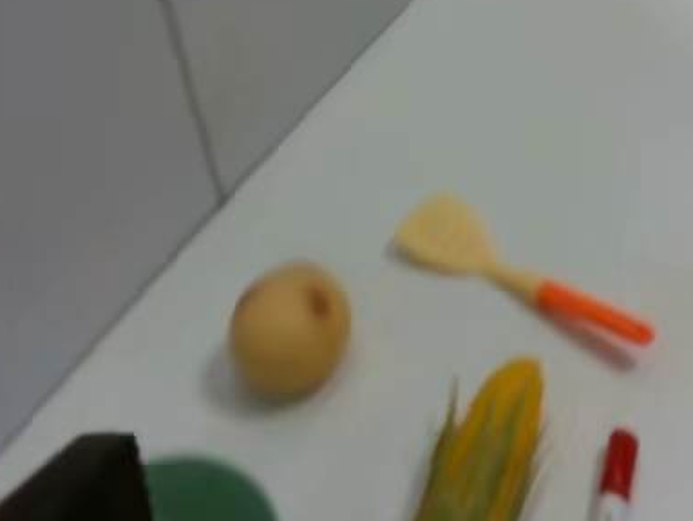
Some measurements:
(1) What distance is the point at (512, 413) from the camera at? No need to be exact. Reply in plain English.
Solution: Around 59 cm.
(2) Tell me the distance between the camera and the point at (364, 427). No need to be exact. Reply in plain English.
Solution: The point at (364, 427) sits about 64 cm away.
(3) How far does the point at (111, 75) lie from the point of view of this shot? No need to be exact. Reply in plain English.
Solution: 62 cm, roughly.
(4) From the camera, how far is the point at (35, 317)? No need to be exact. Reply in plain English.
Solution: Approximately 63 cm.
